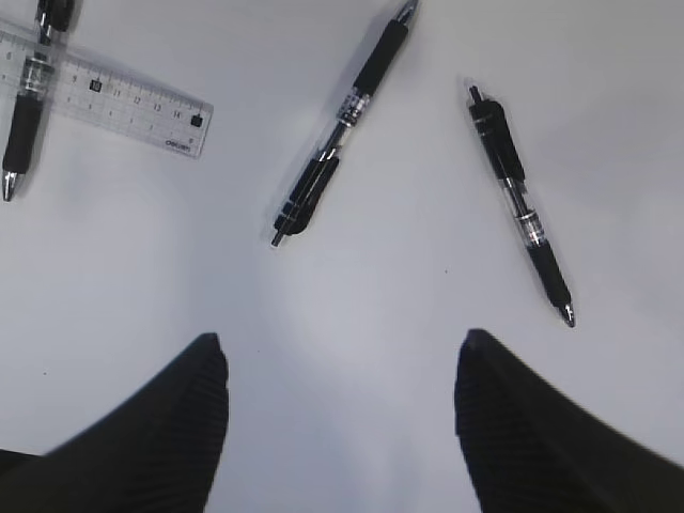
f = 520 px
Estimate the distance from the camera to the spot at 324,153. In meters, please. Answer in a sentence.
=> The distance between the lens and the spot at 324,153 is 0.274 m.
What is the distance between the camera and the spot at 77,386? In meters, please. Answer in a sentence.
=> The estimated depth of the spot at 77,386 from the camera is 0.296 m.
For this image, determine the depth of the spot at 39,265. In meters, please. Answer in a sentence.
=> In camera coordinates, the spot at 39,265 has a depth of 0.283 m.
